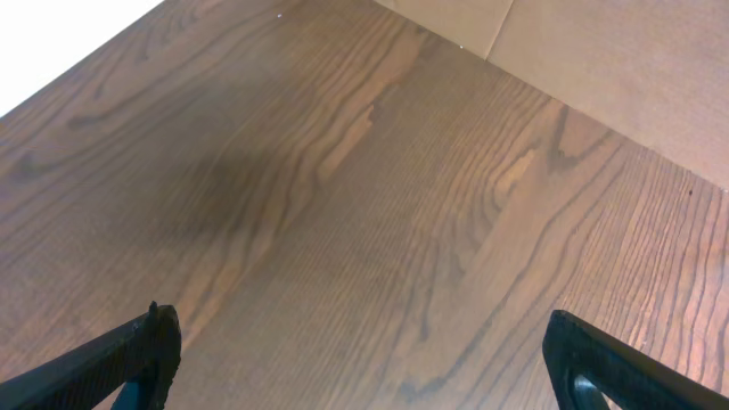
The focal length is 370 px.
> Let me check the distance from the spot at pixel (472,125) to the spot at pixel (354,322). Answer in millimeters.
~273mm
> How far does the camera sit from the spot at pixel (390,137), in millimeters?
It's about 445mm away.
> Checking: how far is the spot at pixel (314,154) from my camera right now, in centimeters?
It's roughly 43.2cm from the lens.
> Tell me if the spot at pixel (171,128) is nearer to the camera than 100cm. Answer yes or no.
yes
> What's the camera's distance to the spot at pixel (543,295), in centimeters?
37.7cm, roughly.
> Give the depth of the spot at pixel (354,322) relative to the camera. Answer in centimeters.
35.9cm from the camera.
